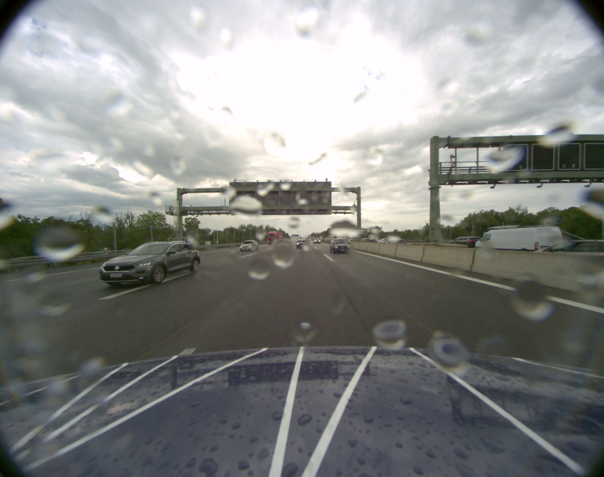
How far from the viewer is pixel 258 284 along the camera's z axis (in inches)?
307

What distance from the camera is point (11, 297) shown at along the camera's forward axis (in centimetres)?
701

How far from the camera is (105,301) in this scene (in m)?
6.11

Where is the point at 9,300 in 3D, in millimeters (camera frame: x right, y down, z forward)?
(-9069, 1838, 6541)

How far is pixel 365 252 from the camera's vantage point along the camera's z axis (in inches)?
825

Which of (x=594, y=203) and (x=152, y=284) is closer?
(x=152, y=284)

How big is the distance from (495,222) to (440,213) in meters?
78.2

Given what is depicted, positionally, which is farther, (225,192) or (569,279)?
(225,192)

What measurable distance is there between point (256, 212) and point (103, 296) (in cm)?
2943

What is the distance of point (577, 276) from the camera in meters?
5.21

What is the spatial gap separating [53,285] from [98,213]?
162ft

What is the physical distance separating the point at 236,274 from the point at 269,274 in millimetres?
1695

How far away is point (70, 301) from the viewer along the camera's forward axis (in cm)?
626

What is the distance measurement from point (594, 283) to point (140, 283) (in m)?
12.5

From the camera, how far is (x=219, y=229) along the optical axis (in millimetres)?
46239

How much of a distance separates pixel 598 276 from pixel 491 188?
1491 cm

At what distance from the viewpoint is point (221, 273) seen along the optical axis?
1069 cm

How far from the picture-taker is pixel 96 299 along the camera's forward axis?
6.30 m

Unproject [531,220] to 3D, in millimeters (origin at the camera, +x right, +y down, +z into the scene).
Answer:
(72325, -6493, 67277)

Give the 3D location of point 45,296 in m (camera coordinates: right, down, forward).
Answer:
(-8.34, 1.80, 6.86)

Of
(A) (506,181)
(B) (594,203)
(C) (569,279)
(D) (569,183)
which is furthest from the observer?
(B) (594,203)

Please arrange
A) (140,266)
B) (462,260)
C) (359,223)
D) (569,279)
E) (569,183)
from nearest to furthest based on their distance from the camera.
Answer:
(569,279) < (140,266) < (462,260) < (569,183) < (359,223)
